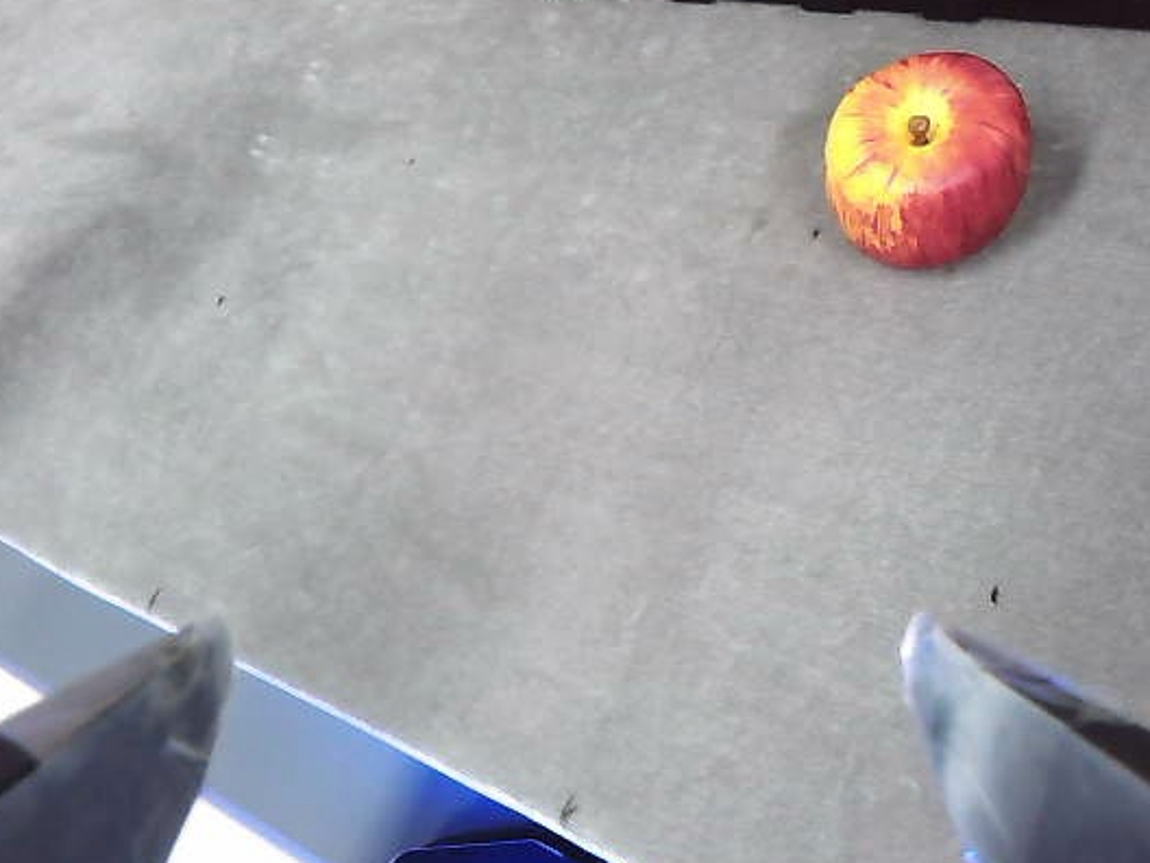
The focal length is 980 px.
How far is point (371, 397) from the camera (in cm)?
44.9
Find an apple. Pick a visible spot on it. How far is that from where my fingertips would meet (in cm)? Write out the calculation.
Where the fingertips would meet: at (576, 641), depth ≈ 13.4 cm
Apple: at (931, 140), depth ≈ 33.8 cm
Forward = object depth - fingertip depth = 33.8 - 13.4 = 20.4 cm
Right of the fingertips ≈ 12.1 cm
Down from the fingertips ≈ -13.3 cm
Distance = √(forward² + right² + down²) = √(20.4² + 12.1² + (-13.3)²) = 27.2 cm
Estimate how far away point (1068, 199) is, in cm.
37.8
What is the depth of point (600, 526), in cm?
38.5
